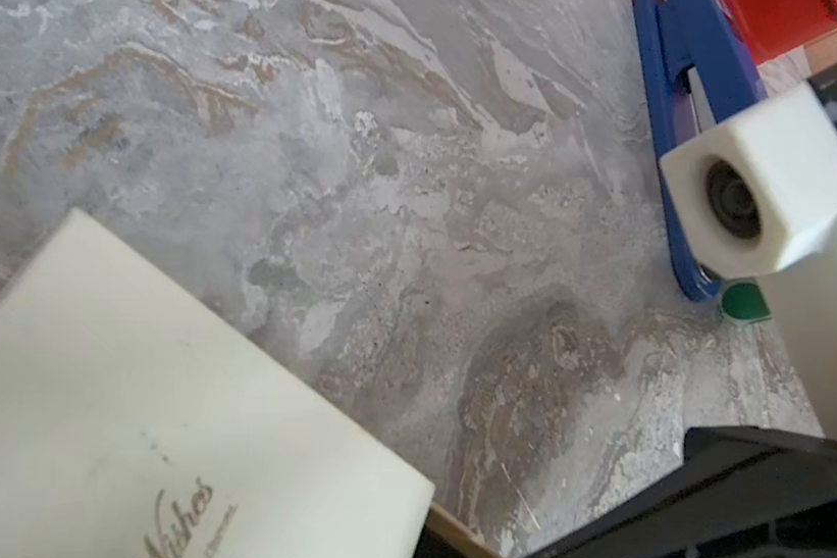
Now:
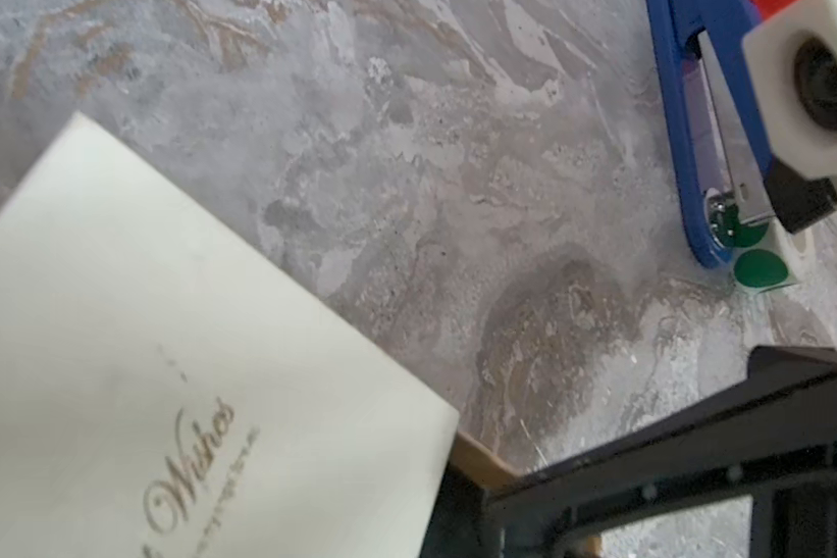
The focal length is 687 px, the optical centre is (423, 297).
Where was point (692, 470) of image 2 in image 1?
[653, 554]
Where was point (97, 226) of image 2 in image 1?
[80, 319]
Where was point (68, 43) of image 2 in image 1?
[60, 117]
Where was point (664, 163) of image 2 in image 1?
[652, 199]
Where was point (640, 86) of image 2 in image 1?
[630, 122]
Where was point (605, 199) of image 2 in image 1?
[591, 238]
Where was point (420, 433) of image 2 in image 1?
[394, 507]
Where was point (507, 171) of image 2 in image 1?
[492, 217]
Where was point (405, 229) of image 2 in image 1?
[389, 280]
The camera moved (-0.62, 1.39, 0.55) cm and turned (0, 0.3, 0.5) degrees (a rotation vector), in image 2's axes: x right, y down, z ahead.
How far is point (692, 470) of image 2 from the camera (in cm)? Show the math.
Same point in image 1: (653, 554)
Lens distortion: small, but non-square pixels can throw off triangulation
Depth ≈ 12.7 cm
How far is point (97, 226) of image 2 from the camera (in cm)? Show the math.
Same point in image 1: (80, 319)
Lens distortion: small
Corrected for the turn = (80, 319) rotated by (0, -0.3, -0.5) degrees = (76, 322)
Parallax in y = 322 − 226 = 96 px
Pixels from centre = 322 − 297 = 25 px
Depth = (focal length × move down − pixels from centre × move ahead) ÷ parallax = (687 × 1.39 − 25 × 0.55) ÷ 96 = (954.93 − 13.75) ÷ 96 = 941.18 ÷ 96 = 9.8 cm
